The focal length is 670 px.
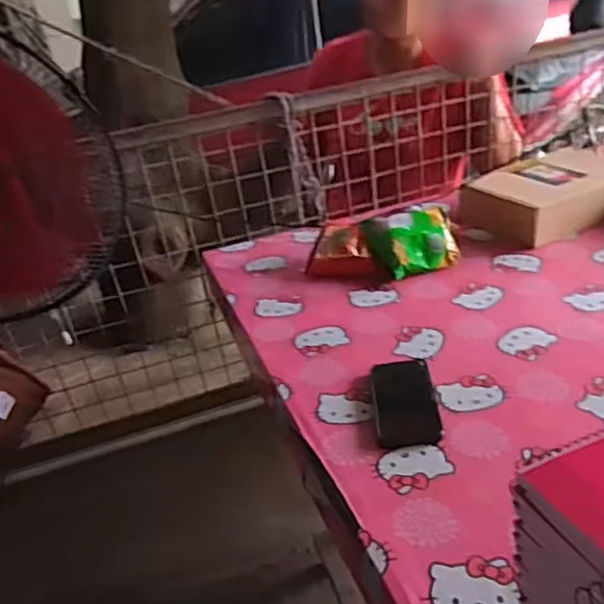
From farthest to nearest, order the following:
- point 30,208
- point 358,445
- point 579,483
point 30,208
point 358,445
point 579,483

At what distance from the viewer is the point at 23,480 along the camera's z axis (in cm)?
147.4

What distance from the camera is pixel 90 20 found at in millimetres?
2504

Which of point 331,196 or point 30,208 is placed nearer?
point 30,208

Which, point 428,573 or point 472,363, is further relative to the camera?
point 472,363

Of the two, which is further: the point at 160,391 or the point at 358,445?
the point at 160,391

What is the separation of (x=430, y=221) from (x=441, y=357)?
0.35 meters

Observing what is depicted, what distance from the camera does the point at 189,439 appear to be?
175.4 cm

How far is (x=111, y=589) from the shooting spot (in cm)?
177.5

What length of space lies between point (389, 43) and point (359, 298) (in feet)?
2.38

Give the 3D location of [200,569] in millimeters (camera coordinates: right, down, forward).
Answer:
(-292, 764, 1838)

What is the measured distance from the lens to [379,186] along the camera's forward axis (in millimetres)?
1482

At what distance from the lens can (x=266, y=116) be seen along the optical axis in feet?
4.45

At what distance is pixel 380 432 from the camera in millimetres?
773

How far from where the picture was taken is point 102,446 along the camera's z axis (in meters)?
1.56

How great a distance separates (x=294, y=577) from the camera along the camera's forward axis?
159.3cm

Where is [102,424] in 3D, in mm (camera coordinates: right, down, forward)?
(-443, 280, 1508)

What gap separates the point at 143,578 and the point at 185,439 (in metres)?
0.43

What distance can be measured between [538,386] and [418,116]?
816 mm

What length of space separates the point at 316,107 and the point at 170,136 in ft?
0.92

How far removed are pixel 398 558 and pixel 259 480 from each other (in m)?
1.27

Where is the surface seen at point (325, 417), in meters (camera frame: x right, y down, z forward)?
(0.030, 0.146, 0.827)

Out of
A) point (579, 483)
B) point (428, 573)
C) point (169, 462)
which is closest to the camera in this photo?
point (579, 483)
